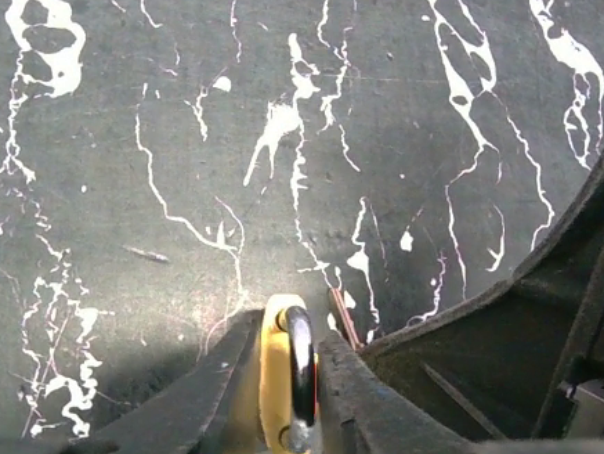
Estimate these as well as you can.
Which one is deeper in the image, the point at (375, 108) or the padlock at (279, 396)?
the point at (375, 108)
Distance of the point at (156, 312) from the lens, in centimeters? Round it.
roughly 20 centimeters
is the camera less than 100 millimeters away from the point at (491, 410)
no
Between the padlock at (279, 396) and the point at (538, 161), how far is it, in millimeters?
roughly 159 millimeters
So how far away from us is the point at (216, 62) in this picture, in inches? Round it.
roughly 9 inches
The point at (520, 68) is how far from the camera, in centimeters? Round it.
roughly 26 centimeters
